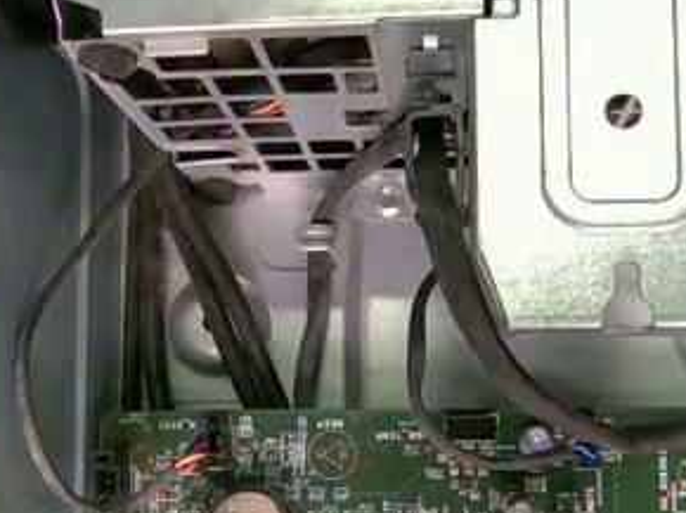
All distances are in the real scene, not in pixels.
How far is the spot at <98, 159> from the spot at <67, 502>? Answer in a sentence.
Measured in 3D, the distance from the spot at <98, 159> to the spot at <67, 502> is 88 mm.
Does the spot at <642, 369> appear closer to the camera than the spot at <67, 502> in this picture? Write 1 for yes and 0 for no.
0
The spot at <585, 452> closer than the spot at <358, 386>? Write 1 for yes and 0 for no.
1
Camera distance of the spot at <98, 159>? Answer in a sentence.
The camera is separated from the spot at <98, 159> by 245 mm.
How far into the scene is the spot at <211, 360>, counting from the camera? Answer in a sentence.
Measured from the camera, the spot at <211, 360> is 254 mm away.
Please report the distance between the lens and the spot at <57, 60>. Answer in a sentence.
In this image, the depth of the spot at <57, 60> is roughly 234 mm.
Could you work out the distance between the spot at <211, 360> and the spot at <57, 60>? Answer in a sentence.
As the crow flies, the spot at <211, 360> to the spot at <57, 60> is 83 mm.
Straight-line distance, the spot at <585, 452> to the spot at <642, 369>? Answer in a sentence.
The straight-line distance between the spot at <585, 452> and the spot at <642, 369> is 45 mm.
